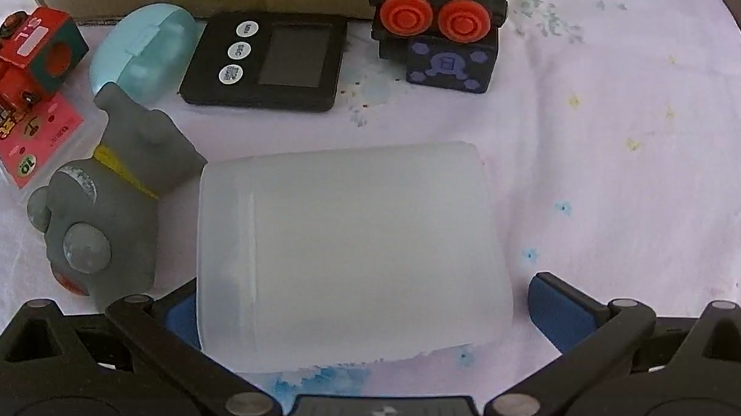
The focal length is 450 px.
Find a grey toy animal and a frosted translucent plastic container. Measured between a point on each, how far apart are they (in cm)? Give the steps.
Grey toy animal: at (96, 208), depth ≈ 12.0 cm
Frosted translucent plastic container: at (367, 255), depth ≈ 11.4 cm
Difference in the image plane ≈ 8.6 cm
Depth difference = 12.0 - 11.4 = 0.6 cm
Distance = √(difference in the image plane² + depth difference²) = √(8.6² + 0.6²) = 8.6 cm
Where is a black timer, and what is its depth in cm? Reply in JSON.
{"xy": [252, 58], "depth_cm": 18.6}
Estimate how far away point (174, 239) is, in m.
0.155
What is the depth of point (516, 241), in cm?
15.8
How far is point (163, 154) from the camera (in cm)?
14.0
